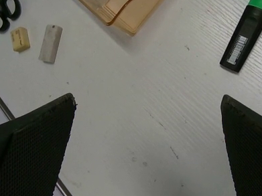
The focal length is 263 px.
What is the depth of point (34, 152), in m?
0.101
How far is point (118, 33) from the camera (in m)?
0.355
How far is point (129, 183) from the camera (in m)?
0.323
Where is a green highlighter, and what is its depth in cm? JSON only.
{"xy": [251, 26], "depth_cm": 28.4}
